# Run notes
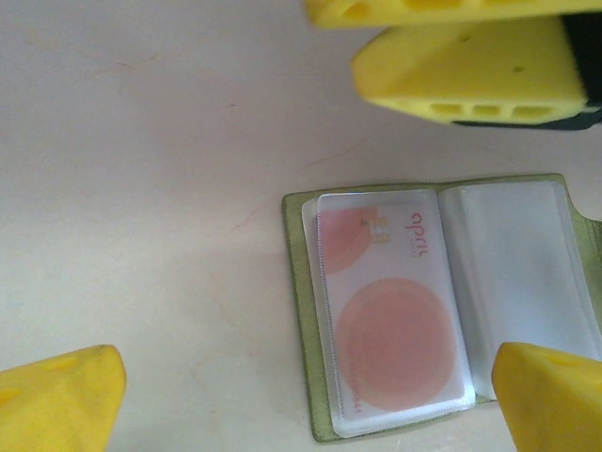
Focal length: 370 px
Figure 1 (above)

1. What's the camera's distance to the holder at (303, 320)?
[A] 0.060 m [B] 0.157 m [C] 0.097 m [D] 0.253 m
[B]
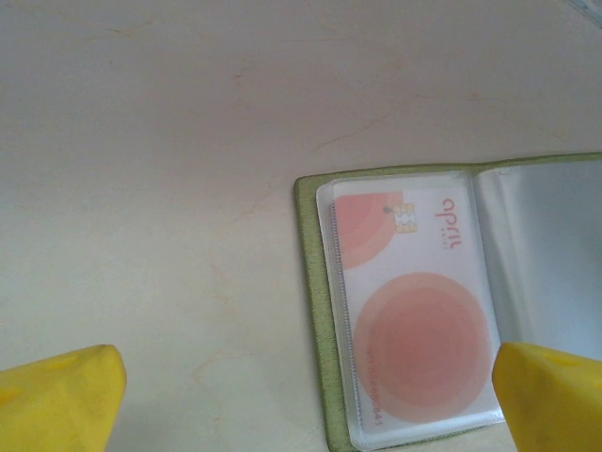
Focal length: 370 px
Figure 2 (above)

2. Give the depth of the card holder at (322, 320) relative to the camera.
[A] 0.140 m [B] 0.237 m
[A]
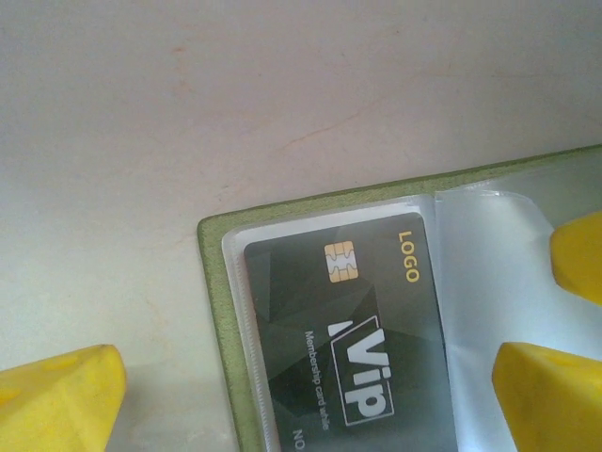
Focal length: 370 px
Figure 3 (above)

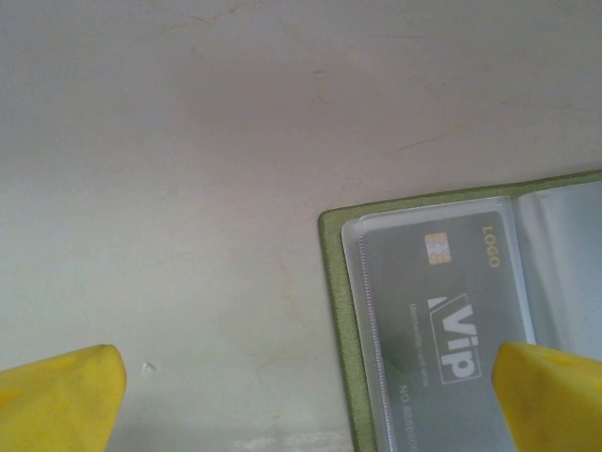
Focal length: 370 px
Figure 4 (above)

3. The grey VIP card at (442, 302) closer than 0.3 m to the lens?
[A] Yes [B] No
[A]
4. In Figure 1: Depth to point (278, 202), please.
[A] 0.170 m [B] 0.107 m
[A]
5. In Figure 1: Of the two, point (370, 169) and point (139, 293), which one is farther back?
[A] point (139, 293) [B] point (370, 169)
[B]
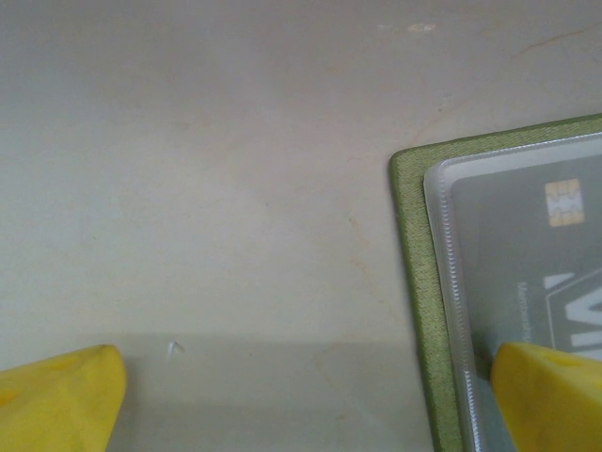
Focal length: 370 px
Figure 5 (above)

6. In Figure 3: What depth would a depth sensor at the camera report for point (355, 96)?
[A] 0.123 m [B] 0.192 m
[A]
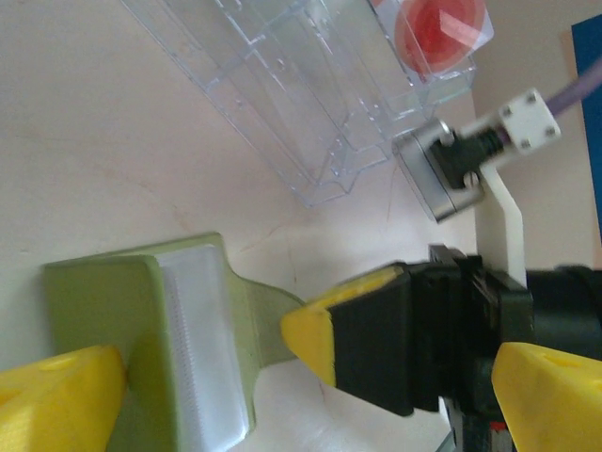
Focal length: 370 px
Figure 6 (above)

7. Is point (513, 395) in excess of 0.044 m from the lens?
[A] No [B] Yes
[B]
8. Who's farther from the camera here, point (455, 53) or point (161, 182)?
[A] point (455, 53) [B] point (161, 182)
[A]
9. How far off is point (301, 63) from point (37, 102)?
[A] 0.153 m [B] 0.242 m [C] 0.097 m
[A]
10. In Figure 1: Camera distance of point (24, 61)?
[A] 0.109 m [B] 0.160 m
[B]
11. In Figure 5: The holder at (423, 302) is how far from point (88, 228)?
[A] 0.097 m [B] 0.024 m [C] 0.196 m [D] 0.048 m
[A]
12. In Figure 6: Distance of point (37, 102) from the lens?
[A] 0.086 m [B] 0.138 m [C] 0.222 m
[B]
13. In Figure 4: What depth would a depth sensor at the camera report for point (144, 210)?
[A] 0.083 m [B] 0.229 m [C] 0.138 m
[C]
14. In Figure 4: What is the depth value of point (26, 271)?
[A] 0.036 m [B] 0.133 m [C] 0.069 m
[B]
